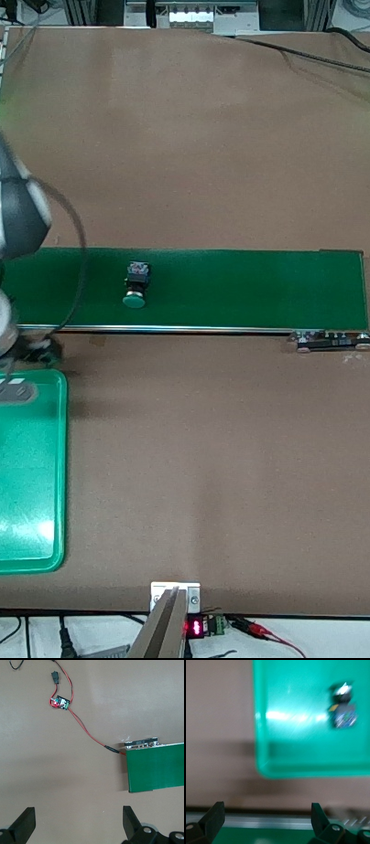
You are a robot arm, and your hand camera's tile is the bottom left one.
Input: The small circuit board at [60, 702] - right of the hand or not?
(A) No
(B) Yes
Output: A
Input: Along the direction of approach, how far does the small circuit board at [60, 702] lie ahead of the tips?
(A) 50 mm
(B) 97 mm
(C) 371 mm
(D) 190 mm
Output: C
